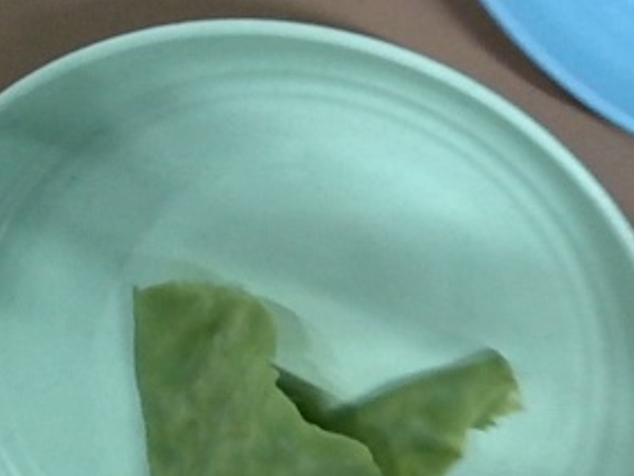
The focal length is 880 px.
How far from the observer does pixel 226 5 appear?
21.2 centimetres

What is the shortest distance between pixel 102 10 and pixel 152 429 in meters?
0.10

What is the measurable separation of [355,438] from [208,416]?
3.6 centimetres

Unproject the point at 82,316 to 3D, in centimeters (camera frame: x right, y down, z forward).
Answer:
(-6.0, 2.0, 24.1)

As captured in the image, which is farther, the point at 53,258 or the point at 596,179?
the point at 53,258

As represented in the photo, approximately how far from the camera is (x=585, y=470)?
21.4cm

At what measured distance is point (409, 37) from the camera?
204 millimetres

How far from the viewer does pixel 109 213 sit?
9.07 inches

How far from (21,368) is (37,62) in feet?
0.26

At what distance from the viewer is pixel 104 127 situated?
217 millimetres

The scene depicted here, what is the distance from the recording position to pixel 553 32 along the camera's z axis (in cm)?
17.7

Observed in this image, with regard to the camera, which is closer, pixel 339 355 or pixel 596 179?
pixel 596 179

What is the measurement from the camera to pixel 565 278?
8.01 inches

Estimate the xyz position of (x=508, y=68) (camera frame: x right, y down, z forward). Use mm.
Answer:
(45, -40, 202)

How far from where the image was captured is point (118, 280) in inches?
9.32

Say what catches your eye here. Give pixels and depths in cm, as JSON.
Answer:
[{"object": "green lettuce", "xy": [267, 474], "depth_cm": 21.9}, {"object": "pale green plate", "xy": [7, 238], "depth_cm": 23.1}]

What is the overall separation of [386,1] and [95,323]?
4.46 inches

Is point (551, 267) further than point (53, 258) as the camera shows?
No
